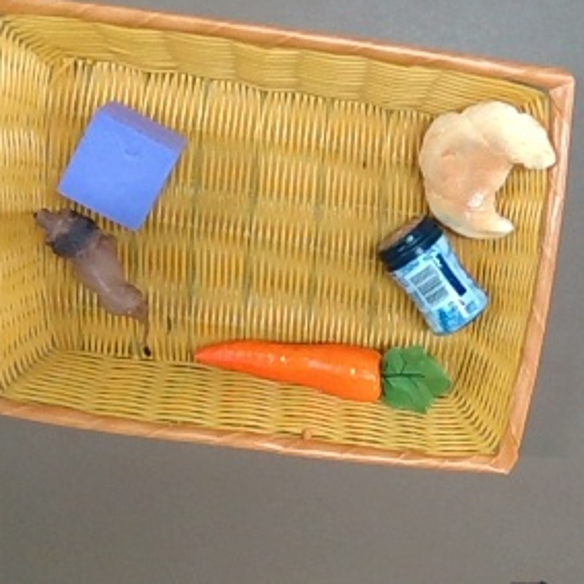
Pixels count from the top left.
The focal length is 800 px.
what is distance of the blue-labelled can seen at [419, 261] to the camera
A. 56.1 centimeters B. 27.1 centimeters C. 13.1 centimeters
A. 56.1 centimeters
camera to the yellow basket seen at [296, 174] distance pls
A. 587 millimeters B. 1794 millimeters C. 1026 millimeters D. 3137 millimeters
A. 587 millimeters
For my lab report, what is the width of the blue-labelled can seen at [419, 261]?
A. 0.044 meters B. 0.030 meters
A. 0.044 meters
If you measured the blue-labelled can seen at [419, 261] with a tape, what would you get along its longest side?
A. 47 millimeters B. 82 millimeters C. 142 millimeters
B. 82 millimeters
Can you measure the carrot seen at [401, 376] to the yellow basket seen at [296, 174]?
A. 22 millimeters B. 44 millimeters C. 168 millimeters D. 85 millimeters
C. 168 millimeters
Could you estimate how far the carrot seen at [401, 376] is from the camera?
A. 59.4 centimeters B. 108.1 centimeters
A. 59.4 centimeters
